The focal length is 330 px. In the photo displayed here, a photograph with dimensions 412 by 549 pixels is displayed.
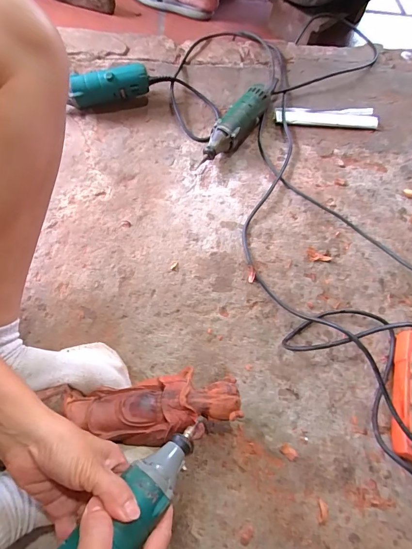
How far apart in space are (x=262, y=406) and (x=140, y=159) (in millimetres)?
474

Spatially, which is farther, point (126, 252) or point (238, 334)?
point (126, 252)

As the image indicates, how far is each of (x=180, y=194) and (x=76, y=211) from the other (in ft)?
0.596

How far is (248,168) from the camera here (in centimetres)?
62.0

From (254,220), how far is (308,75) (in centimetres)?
38.0

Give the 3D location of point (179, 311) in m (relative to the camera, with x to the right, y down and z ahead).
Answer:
(-0.041, 0.056, 0.502)

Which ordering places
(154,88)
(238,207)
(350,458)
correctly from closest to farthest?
(350,458), (238,207), (154,88)

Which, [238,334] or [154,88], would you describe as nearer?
[238,334]

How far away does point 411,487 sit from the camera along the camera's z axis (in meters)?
0.407

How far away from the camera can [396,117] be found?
2.233 ft

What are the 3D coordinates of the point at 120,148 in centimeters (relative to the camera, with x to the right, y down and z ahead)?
(-16.1, -23.8, 62.6)

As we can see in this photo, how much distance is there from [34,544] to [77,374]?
0.190m

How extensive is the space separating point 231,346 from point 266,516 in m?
0.204

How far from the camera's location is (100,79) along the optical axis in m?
0.617

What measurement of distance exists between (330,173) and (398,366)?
1.187ft

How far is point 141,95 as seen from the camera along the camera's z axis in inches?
25.78

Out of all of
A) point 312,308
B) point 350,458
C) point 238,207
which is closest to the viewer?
point 350,458

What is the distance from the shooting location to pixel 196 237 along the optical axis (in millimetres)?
558

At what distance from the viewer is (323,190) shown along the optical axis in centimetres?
60.9

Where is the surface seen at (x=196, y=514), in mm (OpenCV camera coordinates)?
(-11, 281, 389)

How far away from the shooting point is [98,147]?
24.64 inches

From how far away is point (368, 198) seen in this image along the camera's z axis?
0.603m
